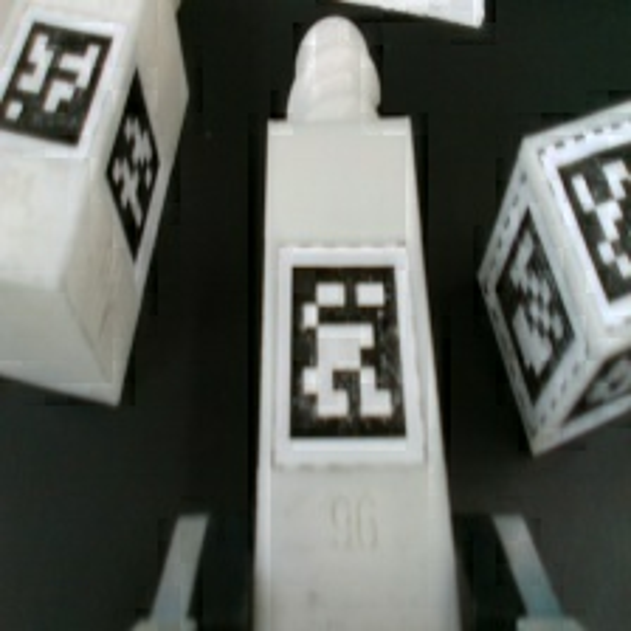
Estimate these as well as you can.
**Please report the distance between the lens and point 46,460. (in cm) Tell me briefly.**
10.4 cm.

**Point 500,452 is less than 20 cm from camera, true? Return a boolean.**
true

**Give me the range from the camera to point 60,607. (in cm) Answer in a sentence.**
It's about 9.5 cm away.

